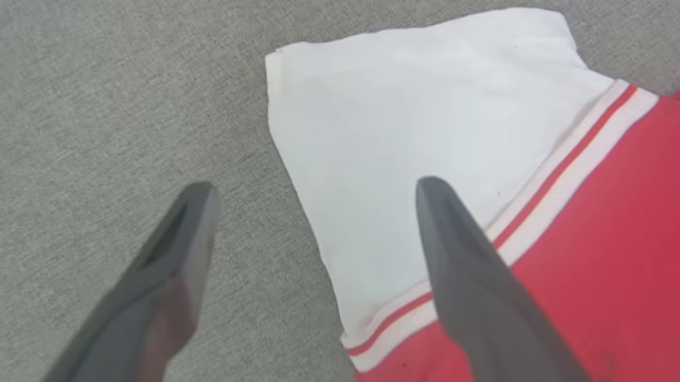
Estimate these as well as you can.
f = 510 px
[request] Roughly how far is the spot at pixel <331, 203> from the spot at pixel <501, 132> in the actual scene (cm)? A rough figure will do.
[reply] Straight line: 8 cm.
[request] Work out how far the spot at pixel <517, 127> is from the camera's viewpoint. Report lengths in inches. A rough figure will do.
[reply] Around 9 in.
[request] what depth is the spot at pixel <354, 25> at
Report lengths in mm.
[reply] The spot at pixel <354, 25> sits about 229 mm away.
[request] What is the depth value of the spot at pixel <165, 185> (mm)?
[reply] The camera is 222 mm from the spot at pixel <165, 185>.
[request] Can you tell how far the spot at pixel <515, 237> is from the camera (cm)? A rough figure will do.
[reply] Close to 21 cm.
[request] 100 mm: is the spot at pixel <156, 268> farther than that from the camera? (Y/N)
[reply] N.
